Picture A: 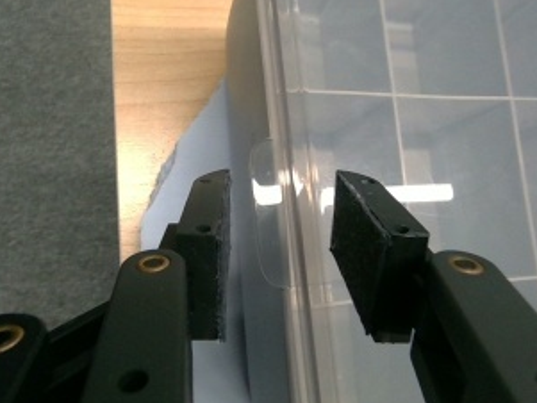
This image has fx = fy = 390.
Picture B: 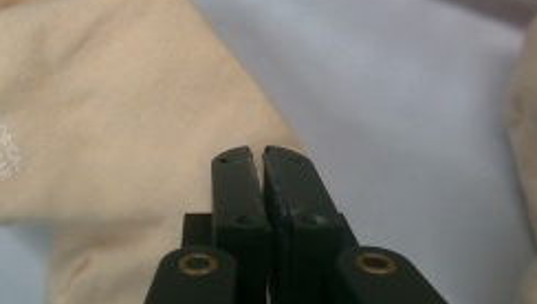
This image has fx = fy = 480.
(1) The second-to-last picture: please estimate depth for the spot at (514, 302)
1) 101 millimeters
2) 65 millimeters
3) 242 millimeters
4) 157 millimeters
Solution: 2)
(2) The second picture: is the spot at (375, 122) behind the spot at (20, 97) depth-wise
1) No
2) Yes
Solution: 2)
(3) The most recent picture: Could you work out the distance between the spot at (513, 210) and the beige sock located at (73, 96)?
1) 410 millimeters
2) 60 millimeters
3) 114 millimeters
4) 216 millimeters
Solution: 3)
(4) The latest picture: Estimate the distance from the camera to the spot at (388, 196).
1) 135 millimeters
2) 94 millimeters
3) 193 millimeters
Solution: 1)
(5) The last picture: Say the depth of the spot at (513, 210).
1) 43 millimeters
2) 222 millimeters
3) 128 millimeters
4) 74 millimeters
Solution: 3)
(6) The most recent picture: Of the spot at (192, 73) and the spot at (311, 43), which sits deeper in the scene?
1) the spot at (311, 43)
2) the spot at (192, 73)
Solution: 1)
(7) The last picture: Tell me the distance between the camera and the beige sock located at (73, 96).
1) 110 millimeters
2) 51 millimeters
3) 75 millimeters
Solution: 1)
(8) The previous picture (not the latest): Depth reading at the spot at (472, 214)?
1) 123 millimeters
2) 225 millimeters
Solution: 2)
